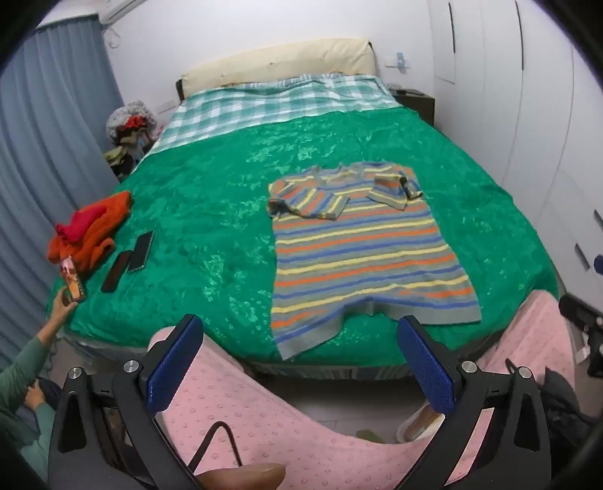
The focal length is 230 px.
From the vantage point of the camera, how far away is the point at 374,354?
0.315m

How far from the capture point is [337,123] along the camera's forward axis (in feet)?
3.275

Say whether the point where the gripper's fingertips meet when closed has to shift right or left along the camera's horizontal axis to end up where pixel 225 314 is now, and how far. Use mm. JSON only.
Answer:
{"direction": "left", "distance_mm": 125}

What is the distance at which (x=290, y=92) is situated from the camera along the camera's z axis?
138.4cm

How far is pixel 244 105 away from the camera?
136.7cm

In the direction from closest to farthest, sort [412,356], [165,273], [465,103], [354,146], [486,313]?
[412,356] < [486,313] < [165,273] < [354,146] < [465,103]

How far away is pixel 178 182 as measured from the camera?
2.678ft

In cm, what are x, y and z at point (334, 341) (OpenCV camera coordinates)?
(5.9, 14.6, 33.9)

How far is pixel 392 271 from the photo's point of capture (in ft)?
1.313

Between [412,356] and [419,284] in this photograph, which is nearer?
[412,356]

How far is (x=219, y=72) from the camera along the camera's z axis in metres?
1.411

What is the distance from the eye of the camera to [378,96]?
1293mm

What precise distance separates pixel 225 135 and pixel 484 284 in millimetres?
1337

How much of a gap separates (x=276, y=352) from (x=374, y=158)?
2.141 ft

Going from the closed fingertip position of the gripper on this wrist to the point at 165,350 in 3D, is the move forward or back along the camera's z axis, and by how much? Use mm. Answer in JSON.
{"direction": "back", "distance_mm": 56}

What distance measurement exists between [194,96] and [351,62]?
1.300m

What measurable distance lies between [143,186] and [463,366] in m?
1.219

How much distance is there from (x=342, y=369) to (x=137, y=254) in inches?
23.64

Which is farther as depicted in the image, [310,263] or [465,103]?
[465,103]

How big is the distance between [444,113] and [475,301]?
7.062ft

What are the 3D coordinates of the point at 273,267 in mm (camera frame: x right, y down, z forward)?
(-45, 38, 453)

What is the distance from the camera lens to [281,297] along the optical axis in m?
0.400

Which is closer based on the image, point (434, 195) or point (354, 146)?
point (434, 195)

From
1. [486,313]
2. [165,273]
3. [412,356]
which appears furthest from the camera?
[165,273]

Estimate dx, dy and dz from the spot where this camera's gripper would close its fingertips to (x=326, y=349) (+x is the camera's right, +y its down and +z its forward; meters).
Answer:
(0.047, 0.124, 0.205)

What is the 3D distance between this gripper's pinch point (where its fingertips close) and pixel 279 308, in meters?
0.264

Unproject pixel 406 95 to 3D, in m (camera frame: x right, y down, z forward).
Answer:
(0.898, -1.242, 1.425)
